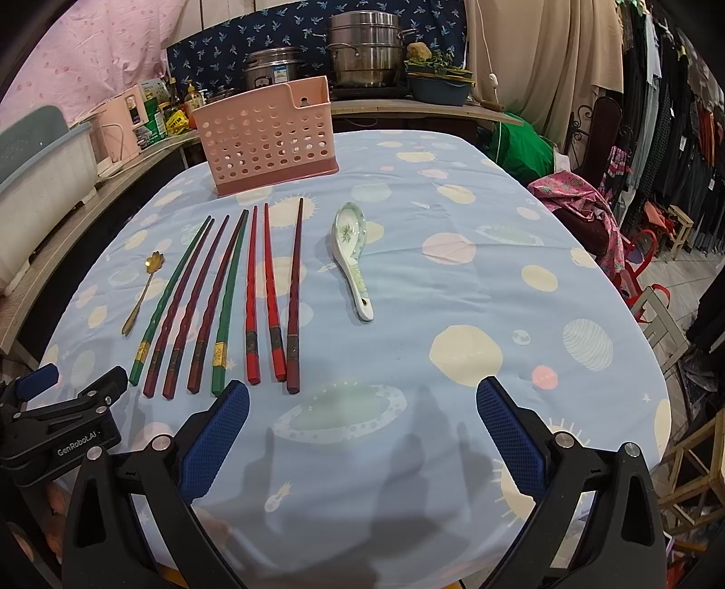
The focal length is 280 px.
- I'd like to know which is nearer the camera: the ceramic spoon located at (x=351, y=254) or point (x=436, y=94).
- The ceramic spoon located at (x=351, y=254)
- With point (x=261, y=286) as zero, what's the depth of point (x=460, y=83)?
- Approx. 44.3 cm
- For the log: distance between the ceramic spoon located at (x=351, y=254) and point (x=164, y=339)?
- Approx. 17.5 cm
